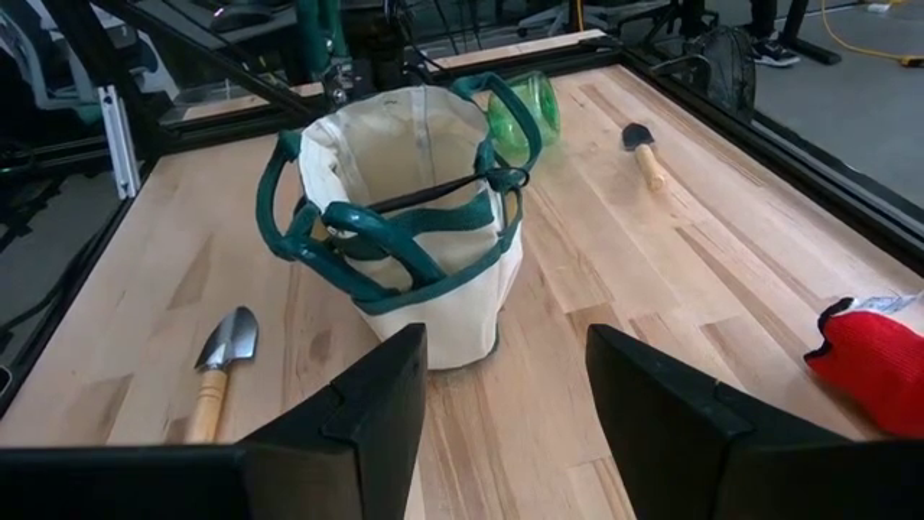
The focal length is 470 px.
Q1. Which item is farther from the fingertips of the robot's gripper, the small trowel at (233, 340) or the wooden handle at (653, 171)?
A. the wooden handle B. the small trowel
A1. A. the wooden handle

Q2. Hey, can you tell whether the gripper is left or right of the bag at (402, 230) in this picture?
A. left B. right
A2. B. right

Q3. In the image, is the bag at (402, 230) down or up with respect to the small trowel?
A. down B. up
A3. B. up

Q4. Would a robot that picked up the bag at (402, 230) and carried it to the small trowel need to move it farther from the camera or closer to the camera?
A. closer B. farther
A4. B. farther

